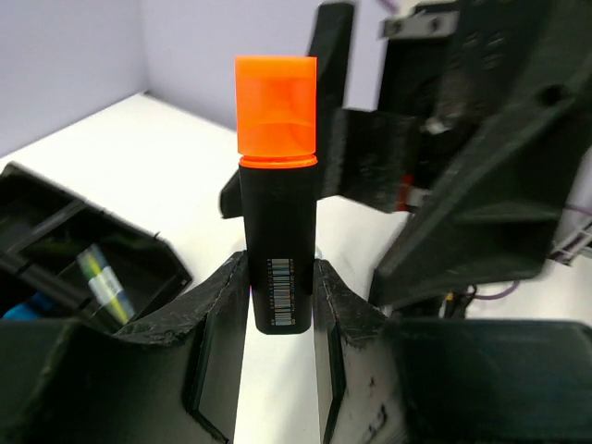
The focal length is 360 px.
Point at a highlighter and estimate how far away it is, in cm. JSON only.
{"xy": [276, 87], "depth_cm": 11.1}
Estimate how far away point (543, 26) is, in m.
0.116
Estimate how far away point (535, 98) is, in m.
0.111
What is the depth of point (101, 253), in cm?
52.7
